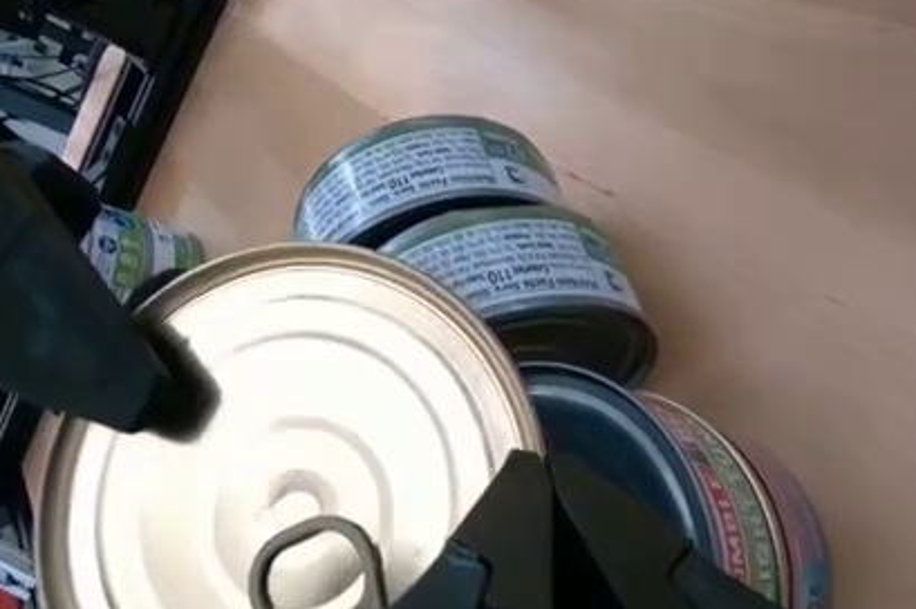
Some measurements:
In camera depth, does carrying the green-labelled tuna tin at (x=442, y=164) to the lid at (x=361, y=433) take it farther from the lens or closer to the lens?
closer
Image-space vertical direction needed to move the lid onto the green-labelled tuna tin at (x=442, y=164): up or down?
up
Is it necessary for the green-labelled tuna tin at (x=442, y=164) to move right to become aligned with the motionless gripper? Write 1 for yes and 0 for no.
1
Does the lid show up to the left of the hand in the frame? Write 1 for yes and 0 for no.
1
